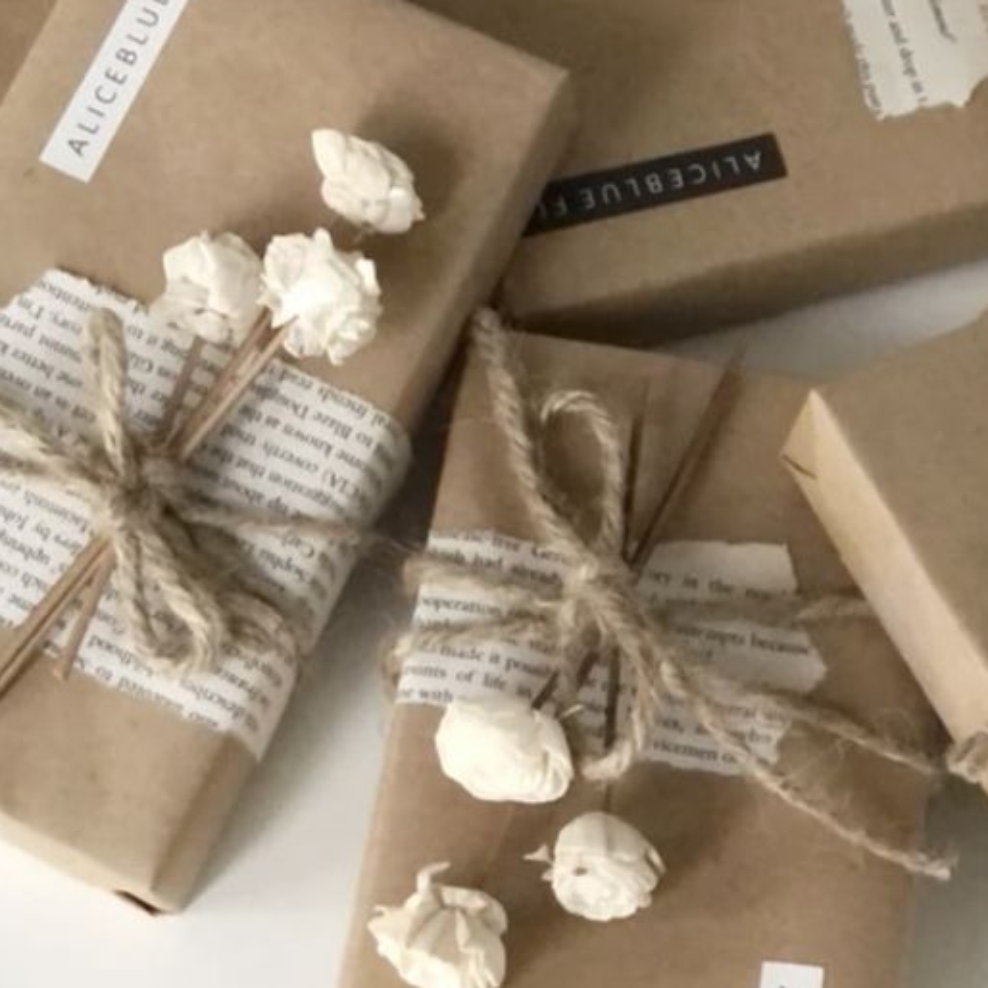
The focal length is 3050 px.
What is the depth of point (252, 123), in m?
0.555
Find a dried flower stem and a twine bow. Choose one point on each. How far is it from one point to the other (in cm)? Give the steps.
Dried flower stem: pixel (100, 550), depth ≈ 52.9 cm
Twine bow: pixel (641, 619), depth ≈ 52.9 cm
Offset in the image plane ≈ 9.4 cm
Depth offset = 52.9 - 52.9 = 0.0 cm
Straight-line distance = √(offset in the image plane² + depth offset²) = √(9.4² + 0.0²) = 9.4 cm
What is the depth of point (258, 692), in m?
0.530
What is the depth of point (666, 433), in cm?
55.6
